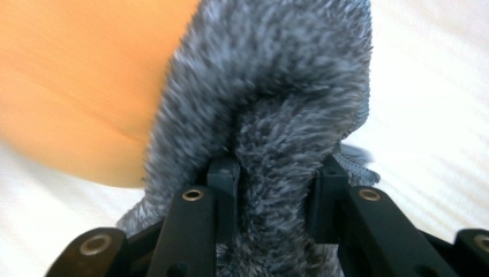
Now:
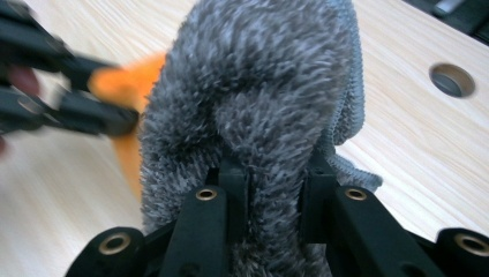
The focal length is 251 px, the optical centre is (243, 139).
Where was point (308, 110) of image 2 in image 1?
moved
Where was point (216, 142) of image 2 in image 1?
moved
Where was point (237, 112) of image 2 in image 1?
moved
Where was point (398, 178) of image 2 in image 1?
[400, 58]
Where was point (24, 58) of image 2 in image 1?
moved
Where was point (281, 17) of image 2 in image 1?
moved
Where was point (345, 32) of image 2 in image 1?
moved
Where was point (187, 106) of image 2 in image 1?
moved
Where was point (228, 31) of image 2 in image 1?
moved
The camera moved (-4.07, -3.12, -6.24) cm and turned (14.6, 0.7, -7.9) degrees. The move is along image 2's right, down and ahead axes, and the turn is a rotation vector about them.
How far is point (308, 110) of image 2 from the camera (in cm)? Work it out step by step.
In image 1: it moved, so can't triangulate
Estimated depth ≈ 7.0 cm
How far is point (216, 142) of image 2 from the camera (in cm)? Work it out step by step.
In image 1: it moved, so can't triangulate
Estimated depth ≈ 8.6 cm
